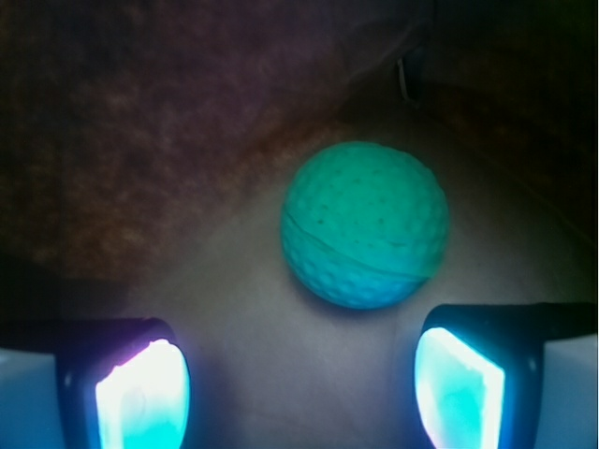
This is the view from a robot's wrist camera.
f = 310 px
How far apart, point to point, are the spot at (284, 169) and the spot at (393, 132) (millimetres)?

40 millimetres.

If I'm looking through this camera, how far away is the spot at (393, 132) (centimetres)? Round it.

11 centimetres.

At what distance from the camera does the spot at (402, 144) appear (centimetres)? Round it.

11 centimetres.

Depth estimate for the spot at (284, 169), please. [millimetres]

109 millimetres.

